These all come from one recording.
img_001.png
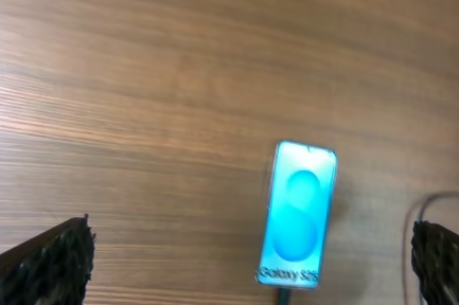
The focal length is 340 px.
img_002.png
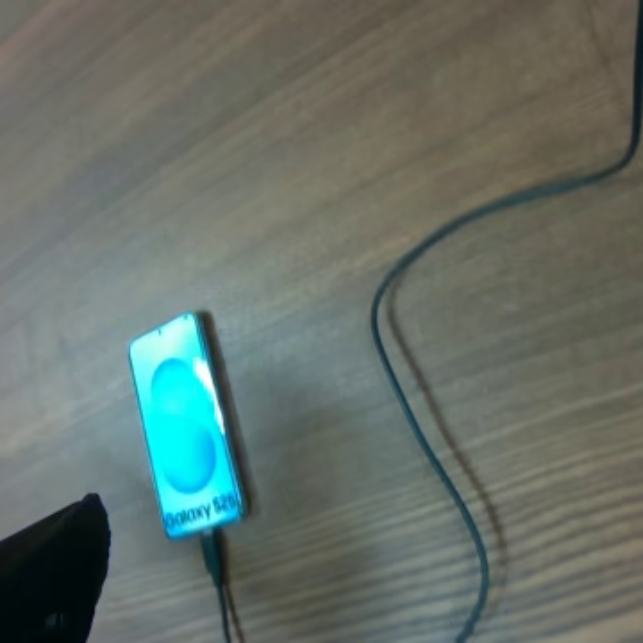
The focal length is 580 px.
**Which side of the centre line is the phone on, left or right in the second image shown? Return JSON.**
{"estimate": "left"}

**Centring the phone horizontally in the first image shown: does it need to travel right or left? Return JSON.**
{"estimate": "left"}

